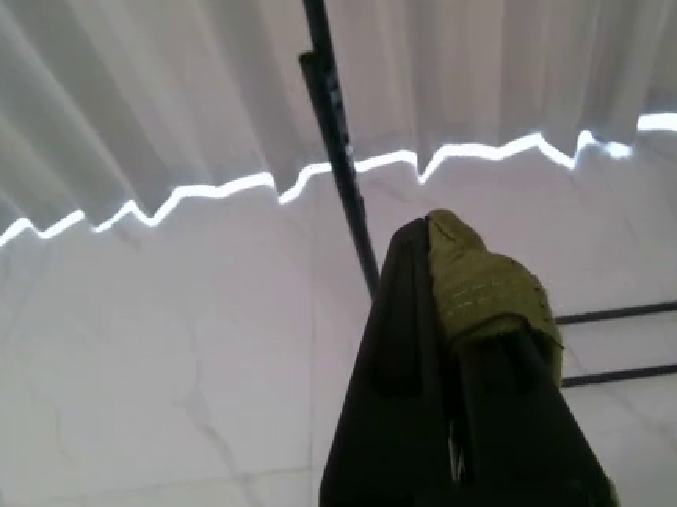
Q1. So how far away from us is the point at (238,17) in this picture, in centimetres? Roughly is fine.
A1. The point at (238,17) sits about 116 centimetres away.

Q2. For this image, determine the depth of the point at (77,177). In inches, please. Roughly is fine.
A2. Roughly 57 inches from the viewpoint.

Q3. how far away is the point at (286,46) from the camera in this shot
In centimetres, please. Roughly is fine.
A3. Around 122 centimetres.

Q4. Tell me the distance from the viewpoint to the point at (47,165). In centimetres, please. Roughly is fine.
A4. About 140 centimetres.

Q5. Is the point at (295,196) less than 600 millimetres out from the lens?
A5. no

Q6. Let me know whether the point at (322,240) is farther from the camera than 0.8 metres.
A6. yes

